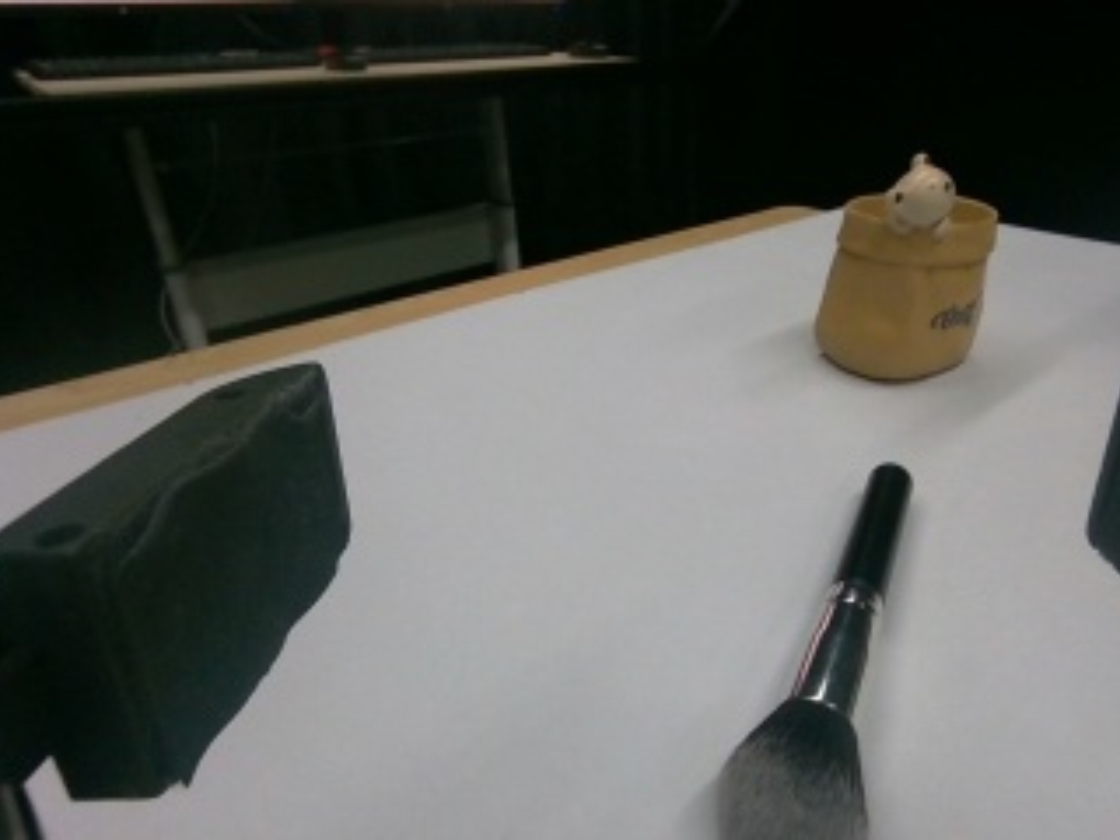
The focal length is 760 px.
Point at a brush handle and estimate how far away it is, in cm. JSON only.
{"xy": [838, 656], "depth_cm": 19.8}
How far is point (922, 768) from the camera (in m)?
0.19
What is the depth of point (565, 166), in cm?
215.3
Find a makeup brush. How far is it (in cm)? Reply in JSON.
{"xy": [792, 796], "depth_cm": 15.7}
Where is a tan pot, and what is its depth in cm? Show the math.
Position in the image: (904, 288)
Edge pixels: (829, 266), (982, 304)
Apparent size = √((982 - 829)² + (304 - 266)²) = 158 px
Physical size ≈ 7.8 cm
Distance from the camera = focal length · physical size / apparent size = 760 · 7.8 / 158 = 37.5 cm
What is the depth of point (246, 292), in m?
1.58
